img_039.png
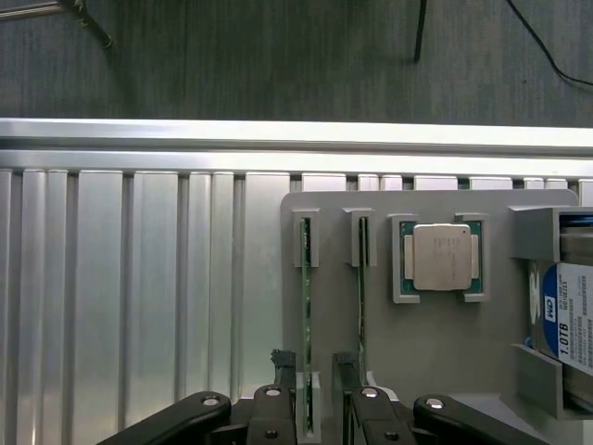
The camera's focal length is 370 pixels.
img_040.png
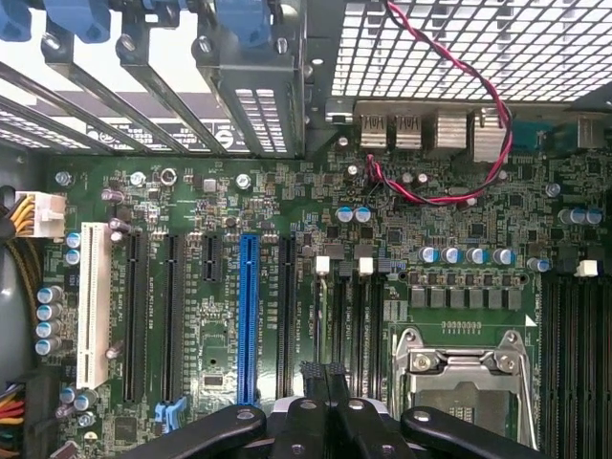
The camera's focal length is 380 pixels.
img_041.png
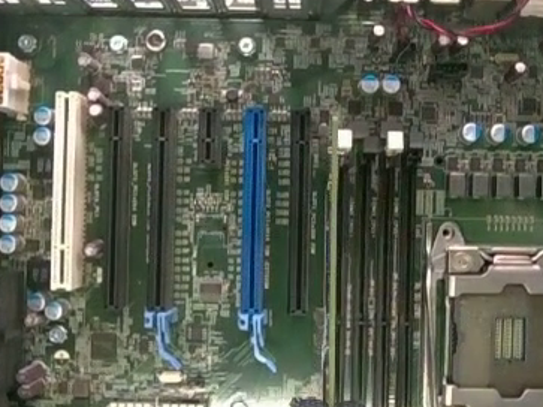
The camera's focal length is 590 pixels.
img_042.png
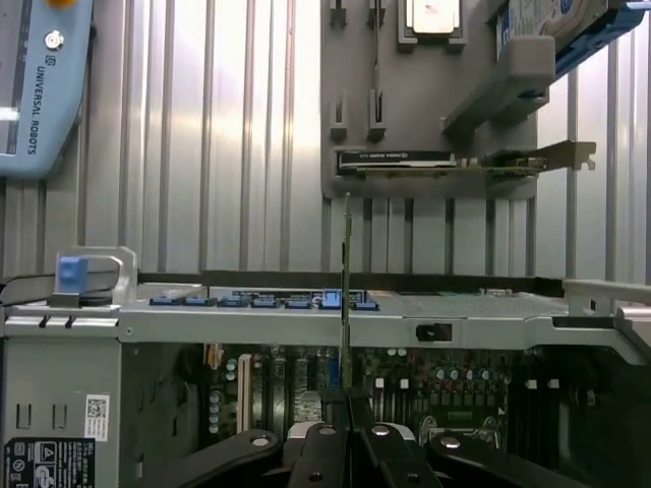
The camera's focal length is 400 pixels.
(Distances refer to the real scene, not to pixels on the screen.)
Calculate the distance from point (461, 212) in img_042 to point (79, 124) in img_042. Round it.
The vector from point (461, 212) in img_042 to point (79, 124) in img_042 has a length of 15 inches.

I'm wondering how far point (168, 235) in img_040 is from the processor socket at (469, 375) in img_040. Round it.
Straight-line distance, the processor socket at (469, 375) in img_040 to point (168, 235) in img_040: 7 inches.

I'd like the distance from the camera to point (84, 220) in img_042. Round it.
The image puts point (84, 220) in img_042 at a depth of 15 inches.

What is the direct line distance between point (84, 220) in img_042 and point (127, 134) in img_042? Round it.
Point (84, 220) in img_042 and point (127, 134) in img_042 sit about 4 inches from each other.

